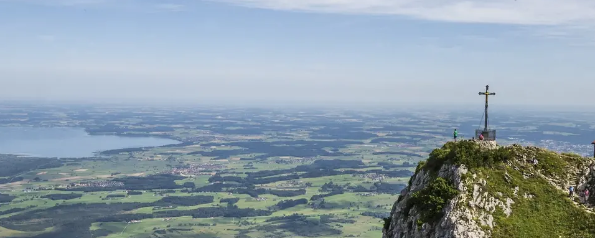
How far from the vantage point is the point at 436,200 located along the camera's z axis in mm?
42962

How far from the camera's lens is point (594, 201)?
139 ft

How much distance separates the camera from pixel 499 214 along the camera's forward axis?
136 ft

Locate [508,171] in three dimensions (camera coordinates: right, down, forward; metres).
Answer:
(18.95, 4.71, 45.63)

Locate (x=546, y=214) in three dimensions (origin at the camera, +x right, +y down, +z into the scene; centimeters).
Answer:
(2065, 794, 4143)

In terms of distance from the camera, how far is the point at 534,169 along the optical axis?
46.2 meters

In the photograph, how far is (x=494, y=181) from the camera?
145ft

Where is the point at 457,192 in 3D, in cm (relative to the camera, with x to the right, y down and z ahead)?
(1326, 605, 4276)

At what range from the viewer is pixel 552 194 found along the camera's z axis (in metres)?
43.6

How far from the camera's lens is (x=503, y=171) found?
45.5 metres

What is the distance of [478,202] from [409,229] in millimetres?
7099

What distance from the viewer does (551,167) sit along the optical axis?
46566 millimetres

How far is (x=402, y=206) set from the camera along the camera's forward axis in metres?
50.6
